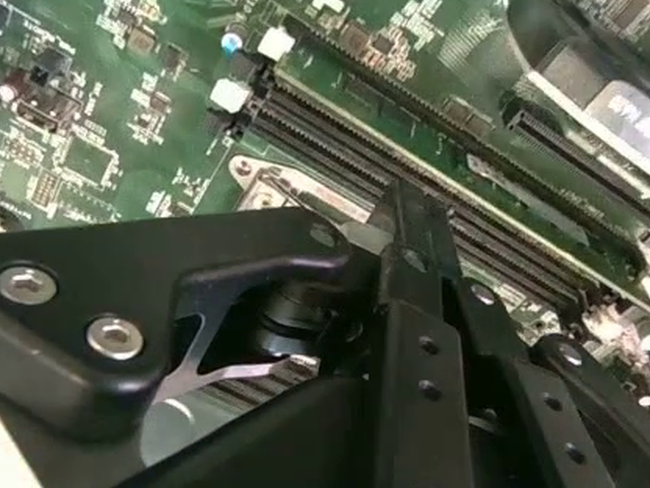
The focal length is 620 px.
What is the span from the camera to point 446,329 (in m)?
0.097

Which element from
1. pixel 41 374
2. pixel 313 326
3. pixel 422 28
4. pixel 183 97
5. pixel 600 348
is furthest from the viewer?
pixel 600 348

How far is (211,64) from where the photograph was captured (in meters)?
0.192

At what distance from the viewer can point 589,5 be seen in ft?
0.544

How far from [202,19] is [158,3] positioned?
13mm

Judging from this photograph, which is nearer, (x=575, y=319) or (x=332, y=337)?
(x=332, y=337)

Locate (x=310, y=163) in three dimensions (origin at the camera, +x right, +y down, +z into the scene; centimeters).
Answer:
(-0.5, -2.7, 20.5)

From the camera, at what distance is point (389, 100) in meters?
0.180

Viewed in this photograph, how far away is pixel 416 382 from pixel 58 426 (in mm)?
43

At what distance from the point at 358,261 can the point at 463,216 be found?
99 millimetres

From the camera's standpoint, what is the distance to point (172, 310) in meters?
0.081

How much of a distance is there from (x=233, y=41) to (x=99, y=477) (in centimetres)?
13.8

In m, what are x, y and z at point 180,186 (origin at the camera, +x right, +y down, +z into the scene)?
(-0.050, -0.020, 0.220)

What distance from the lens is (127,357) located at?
7.1 cm

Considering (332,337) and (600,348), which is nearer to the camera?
(332,337)

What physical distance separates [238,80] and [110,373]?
0.125m

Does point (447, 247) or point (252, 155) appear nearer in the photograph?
point (447, 247)

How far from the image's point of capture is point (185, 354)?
9.4 centimetres

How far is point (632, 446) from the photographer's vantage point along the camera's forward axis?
96 mm

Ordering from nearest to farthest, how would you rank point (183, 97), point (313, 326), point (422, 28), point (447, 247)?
point (313, 326), point (447, 247), point (422, 28), point (183, 97)

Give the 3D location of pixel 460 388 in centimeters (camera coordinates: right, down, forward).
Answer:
(1.9, 2.0, 8.5)

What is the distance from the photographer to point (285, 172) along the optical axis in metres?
0.209

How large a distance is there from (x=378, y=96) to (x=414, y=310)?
94 mm
